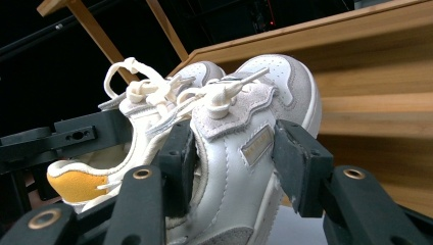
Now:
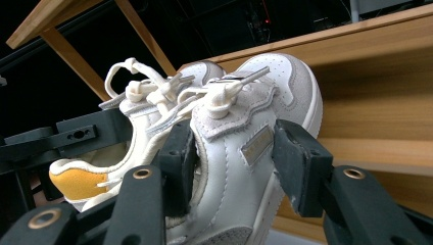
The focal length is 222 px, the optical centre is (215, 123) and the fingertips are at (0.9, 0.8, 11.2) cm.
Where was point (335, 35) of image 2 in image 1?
[344, 19]
